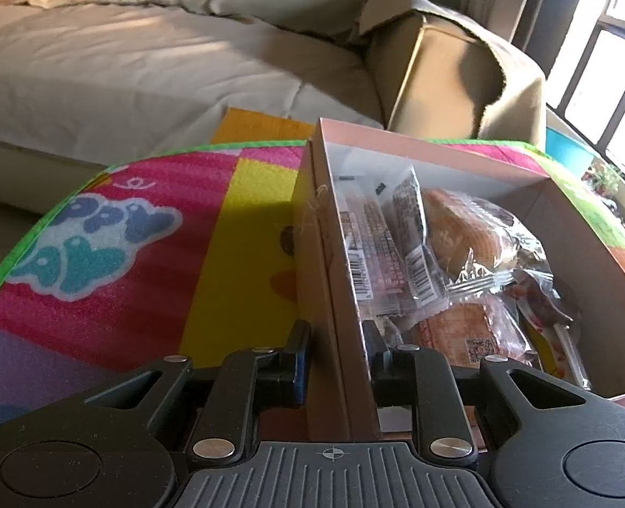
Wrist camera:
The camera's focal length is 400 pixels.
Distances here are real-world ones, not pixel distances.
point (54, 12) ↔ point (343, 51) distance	33.7 inches
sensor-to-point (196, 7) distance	40.0 inches
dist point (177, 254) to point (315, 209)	3.3 inches
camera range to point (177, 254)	8.4 inches
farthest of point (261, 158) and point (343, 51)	point (343, 51)
